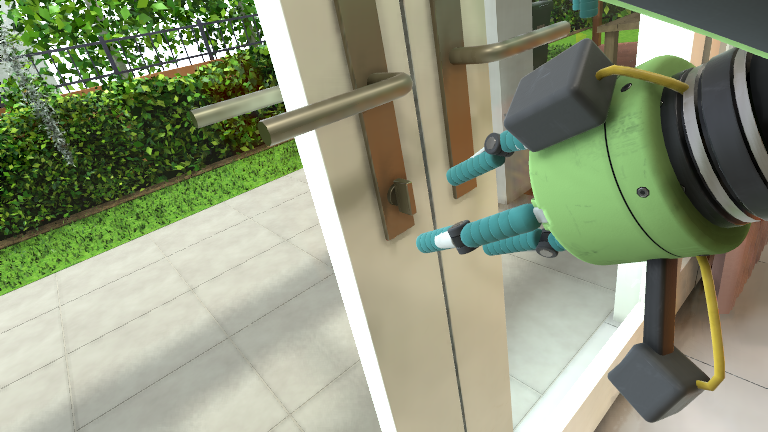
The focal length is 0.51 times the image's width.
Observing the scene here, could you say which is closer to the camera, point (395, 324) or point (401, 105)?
point (401, 105)

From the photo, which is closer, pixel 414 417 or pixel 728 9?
pixel 728 9

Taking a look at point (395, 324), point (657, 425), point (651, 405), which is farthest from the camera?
point (657, 425)

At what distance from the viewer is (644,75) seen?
14.4cm

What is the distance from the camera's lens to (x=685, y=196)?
0.142 meters

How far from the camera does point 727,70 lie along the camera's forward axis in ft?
0.430

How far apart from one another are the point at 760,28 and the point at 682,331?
1606mm

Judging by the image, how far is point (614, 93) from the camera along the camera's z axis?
15.7 centimetres

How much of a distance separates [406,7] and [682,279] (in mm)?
1420

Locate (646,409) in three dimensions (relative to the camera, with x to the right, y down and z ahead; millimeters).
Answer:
(107, 79, 164)

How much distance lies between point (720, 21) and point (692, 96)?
93mm

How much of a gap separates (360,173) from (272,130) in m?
0.133

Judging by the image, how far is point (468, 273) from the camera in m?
0.512

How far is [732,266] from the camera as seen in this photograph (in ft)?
3.915

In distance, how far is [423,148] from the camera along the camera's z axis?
410mm

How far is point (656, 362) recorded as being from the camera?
0.162 m

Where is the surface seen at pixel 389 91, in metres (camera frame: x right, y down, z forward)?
(0.004, -0.089, 0.287)

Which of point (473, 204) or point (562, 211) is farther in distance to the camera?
point (473, 204)

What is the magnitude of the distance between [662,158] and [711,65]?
0.036 meters

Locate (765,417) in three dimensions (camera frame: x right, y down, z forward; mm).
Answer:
(986, 521, 1035)

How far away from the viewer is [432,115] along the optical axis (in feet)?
1.325

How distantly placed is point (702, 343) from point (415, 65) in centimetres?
142.5

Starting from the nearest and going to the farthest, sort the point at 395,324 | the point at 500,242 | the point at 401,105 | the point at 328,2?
the point at 500,242
the point at 328,2
the point at 401,105
the point at 395,324
